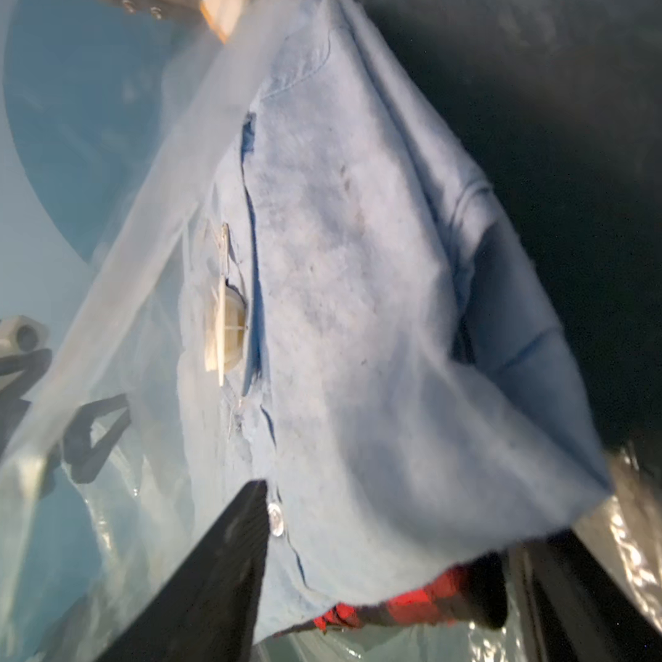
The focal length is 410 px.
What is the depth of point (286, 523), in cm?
12.8
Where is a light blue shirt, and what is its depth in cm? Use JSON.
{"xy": [330, 187], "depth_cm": 11.8}
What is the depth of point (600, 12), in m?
0.094
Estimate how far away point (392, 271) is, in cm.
9.6
